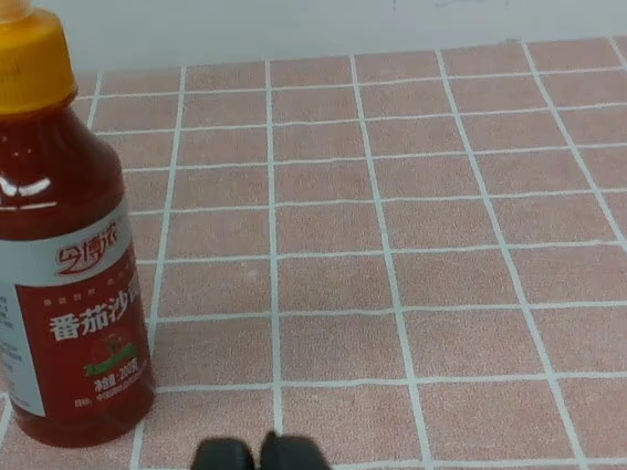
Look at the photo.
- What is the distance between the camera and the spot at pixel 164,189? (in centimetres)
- ~50 centimetres.
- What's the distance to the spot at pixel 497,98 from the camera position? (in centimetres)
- ~58 centimetres.
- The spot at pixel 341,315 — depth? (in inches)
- ~17 inches.
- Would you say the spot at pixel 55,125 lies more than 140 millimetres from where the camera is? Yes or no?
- Yes.
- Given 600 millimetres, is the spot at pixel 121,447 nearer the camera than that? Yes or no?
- Yes.
